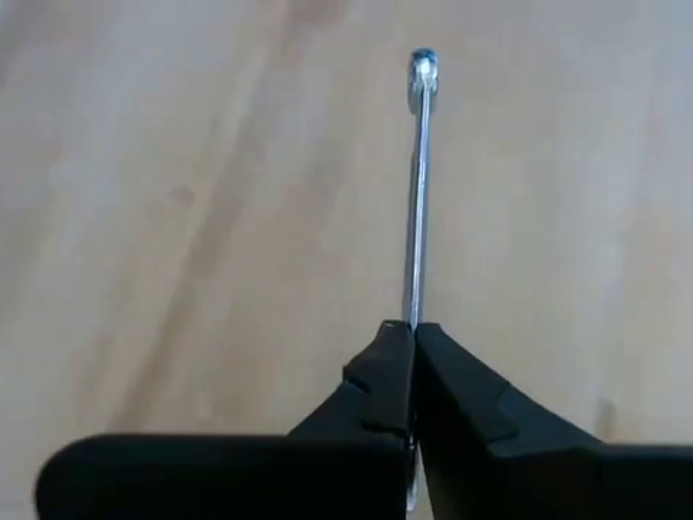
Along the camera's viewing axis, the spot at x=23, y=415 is 14.1 centimeters out.
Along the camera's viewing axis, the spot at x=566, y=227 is 14.1 centimeters out.
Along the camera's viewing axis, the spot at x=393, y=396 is 6.9 centimeters out.
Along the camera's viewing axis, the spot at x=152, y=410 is 13.8 centimeters out.
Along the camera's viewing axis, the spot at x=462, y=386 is 7.2 centimeters out.
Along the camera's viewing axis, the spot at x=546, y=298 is 13.6 centimeters out.
